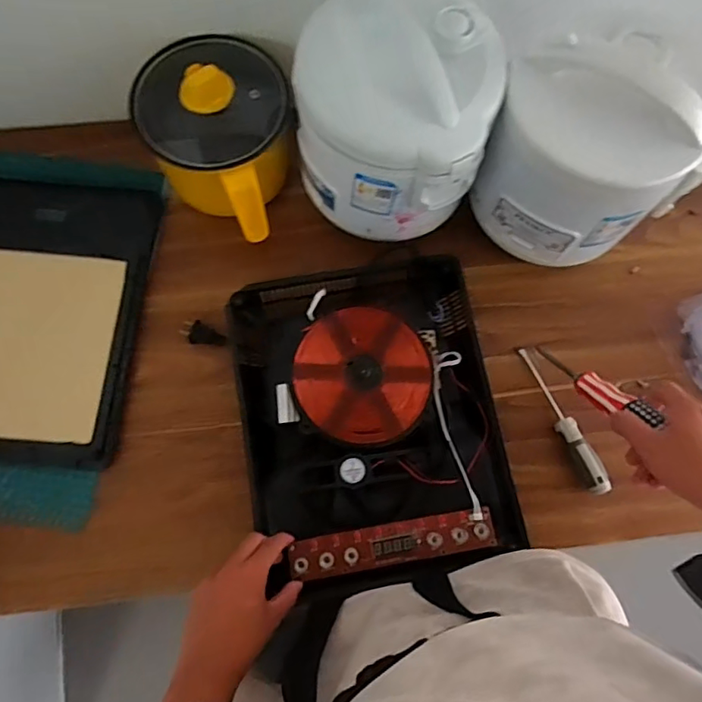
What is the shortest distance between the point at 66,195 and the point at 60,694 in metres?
1.095

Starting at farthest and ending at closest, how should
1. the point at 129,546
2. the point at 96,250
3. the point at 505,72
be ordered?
1. the point at 96,250
2. the point at 129,546
3. the point at 505,72

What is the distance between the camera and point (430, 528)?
21.68 inches

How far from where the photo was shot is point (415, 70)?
1.614ft

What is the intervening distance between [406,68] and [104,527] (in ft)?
1.848

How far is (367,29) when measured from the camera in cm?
50.6

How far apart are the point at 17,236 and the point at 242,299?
29.7 cm

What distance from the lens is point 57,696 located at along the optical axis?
1.173m

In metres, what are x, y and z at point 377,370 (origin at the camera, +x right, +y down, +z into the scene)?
(0.029, 0.021, 0.591)

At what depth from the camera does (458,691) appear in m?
0.306

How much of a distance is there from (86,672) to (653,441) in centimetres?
133.7

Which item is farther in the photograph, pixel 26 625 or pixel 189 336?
pixel 26 625

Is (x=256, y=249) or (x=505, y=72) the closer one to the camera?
(x=505, y=72)

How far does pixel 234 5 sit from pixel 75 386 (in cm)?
86.5

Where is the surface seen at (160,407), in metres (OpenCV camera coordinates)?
(-0.216, 0.064, 0.614)

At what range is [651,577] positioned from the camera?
1.664 ft

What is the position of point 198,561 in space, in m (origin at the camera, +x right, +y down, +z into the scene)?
(-0.170, 0.234, 0.605)

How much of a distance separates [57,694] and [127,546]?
872 millimetres

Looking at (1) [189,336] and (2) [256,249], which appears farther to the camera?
(2) [256,249]

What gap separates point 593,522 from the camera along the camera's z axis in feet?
1.970

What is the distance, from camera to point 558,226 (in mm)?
576

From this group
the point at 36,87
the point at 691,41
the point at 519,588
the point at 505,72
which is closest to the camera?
the point at 519,588

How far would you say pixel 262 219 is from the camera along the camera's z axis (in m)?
0.631
